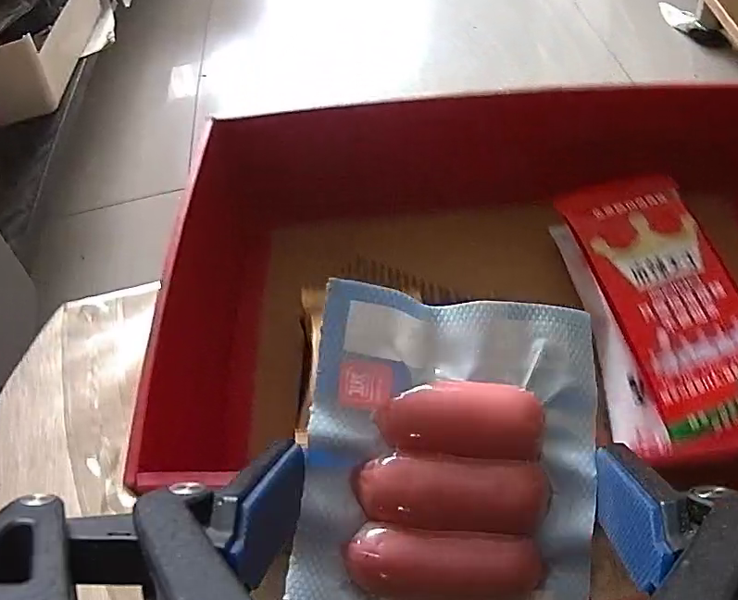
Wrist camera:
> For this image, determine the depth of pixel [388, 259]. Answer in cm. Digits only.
32.9
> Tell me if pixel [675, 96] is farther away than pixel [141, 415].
yes
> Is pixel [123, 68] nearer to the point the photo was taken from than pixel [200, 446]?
no
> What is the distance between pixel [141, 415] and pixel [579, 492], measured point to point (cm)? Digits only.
14.1
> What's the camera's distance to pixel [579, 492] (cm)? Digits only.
14.1
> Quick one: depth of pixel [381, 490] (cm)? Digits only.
14.1
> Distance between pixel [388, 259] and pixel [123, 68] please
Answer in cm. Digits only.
83.5
